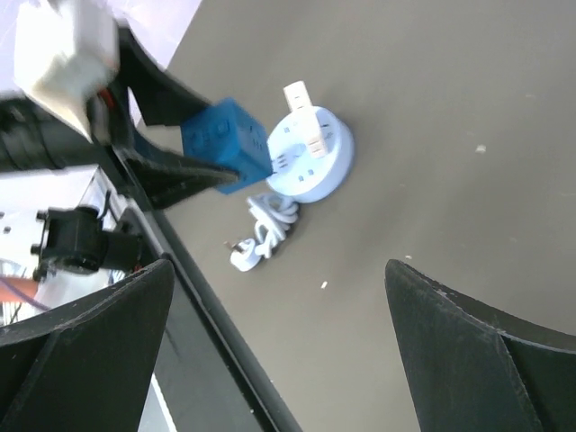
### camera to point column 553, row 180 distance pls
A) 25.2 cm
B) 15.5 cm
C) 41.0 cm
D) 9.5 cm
A

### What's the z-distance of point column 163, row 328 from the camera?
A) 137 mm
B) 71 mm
A

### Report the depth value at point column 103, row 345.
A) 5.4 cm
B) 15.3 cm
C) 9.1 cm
C

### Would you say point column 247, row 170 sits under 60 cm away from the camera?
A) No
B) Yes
B

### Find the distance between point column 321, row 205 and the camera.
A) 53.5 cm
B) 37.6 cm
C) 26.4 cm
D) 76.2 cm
B

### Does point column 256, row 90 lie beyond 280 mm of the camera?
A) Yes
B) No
A

